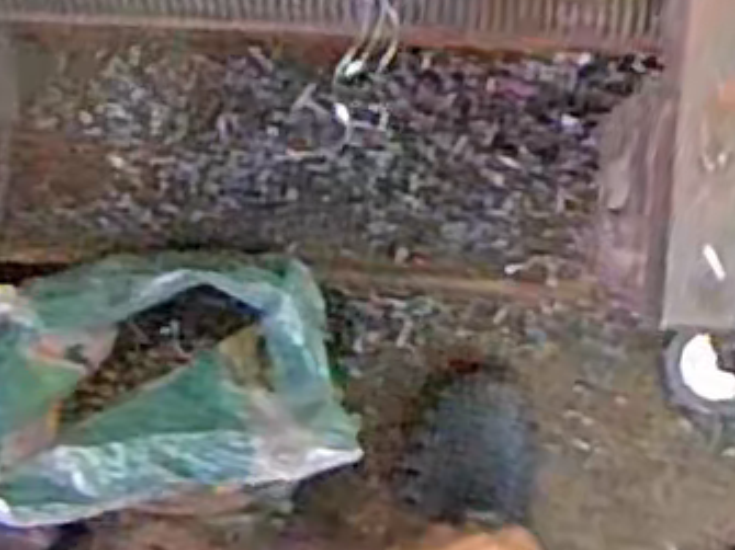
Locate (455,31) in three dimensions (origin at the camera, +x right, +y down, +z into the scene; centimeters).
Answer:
(4.8, -13.4, 79.9)

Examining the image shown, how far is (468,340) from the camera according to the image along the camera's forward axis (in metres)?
1.439

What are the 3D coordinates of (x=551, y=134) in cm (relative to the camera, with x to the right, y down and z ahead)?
(12.9, -10.0, 103.4)

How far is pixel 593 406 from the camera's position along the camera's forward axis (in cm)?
143.8

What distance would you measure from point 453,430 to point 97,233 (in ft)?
1.651

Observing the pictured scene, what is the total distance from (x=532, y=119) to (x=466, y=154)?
5.2 cm

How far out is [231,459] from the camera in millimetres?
972

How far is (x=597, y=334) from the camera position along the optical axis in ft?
4.689

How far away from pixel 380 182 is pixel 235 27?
0.155 m

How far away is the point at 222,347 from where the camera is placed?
3.609 ft

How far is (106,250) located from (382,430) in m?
0.450

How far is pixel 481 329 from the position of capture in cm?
144.0

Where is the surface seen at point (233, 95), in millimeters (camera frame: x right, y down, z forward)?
(-99, -133, 1056)

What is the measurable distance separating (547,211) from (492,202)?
0.039 meters

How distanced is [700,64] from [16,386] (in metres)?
0.609

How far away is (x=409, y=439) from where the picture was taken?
1447mm

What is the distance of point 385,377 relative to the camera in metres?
1.436

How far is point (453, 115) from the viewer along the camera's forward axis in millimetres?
1037
